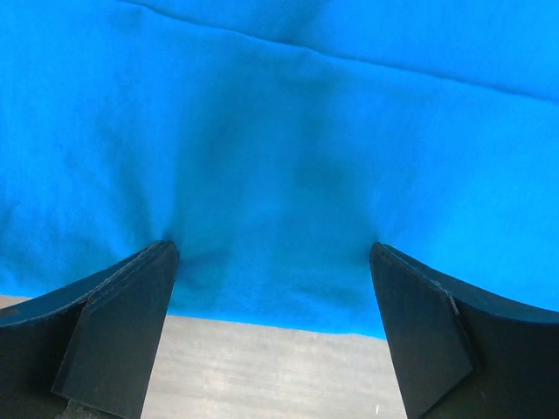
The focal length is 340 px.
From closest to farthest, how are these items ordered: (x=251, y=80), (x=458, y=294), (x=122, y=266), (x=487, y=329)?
1. (x=487, y=329)
2. (x=458, y=294)
3. (x=122, y=266)
4. (x=251, y=80)

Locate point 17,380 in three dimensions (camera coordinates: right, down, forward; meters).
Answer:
(-0.047, 0.030, 0.060)

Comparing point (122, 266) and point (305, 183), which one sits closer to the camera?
point (122, 266)

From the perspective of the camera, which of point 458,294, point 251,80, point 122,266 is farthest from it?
point 251,80

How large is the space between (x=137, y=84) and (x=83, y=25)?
0.086 feet

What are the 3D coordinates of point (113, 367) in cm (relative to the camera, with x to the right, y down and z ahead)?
(-4.6, 4.3, 9.4)

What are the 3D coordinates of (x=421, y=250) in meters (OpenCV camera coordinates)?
(0.062, 0.017, 0.151)

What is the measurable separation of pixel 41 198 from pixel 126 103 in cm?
5.5

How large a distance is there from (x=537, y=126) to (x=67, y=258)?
207mm

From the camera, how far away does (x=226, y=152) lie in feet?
0.461

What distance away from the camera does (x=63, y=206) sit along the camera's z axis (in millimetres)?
144

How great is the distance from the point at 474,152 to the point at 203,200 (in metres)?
0.116

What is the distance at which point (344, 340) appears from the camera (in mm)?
171

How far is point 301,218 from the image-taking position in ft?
0.483

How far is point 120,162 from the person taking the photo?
140mm

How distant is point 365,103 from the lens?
0.137m

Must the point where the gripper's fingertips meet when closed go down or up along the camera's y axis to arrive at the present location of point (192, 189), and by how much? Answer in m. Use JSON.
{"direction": "up", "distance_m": 0.027}

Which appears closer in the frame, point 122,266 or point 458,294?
point 458,294

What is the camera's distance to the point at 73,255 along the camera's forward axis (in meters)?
0.148

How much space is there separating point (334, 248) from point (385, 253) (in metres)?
0.024

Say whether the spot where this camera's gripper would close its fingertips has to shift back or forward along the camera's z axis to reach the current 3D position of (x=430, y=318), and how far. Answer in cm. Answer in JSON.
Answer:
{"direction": "back", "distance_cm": 5.5}

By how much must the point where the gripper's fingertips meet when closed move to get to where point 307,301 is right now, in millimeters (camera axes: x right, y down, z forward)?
(16, 23, 8)

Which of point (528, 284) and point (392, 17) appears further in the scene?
point (528, 284)

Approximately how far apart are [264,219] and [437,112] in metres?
0.083

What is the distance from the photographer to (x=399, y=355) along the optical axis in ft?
0.387

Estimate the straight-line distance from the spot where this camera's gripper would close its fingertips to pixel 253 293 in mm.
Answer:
22

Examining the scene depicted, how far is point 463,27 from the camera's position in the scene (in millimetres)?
129
